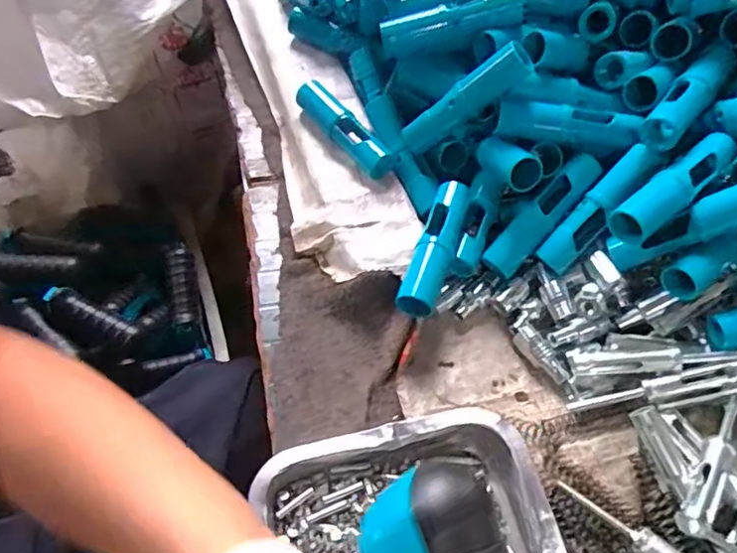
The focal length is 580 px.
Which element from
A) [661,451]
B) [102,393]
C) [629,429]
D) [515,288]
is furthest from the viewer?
[515,288]

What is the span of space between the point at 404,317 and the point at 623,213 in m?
0.181

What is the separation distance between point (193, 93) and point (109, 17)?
0.190 m

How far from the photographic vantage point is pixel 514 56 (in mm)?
460

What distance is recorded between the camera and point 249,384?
1.867ft

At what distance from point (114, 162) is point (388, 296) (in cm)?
59.1

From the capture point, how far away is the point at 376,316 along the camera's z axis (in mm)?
473

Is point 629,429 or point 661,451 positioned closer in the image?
point 661,451

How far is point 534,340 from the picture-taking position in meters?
0.464

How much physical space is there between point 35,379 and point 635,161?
447 millimetres

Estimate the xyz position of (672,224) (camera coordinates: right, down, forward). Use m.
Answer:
(0.235, -0.040, 0.446)

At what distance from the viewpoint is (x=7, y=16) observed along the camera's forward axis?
0.594 m

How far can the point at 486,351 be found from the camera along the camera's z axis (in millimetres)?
476

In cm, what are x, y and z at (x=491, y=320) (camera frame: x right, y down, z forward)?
(10.5, 3.7, 49.2)

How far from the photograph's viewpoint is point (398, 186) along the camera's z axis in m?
0.520

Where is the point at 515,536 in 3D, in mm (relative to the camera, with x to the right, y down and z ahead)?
(95, 169, 374)

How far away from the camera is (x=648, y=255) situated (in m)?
0.456

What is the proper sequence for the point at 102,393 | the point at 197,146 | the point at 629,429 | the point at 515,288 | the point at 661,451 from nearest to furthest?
the point at 102,393 → the point at 661,451 → the point at 629,429 → the point at 515,288 → the point at 197,146

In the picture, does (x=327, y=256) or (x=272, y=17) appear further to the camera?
(x=272, y=17)

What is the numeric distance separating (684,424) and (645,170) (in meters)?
0.200

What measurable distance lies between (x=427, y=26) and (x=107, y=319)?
42.5 cm

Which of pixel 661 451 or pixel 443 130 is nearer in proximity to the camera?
pixel 661 451

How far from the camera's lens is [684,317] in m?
0.463
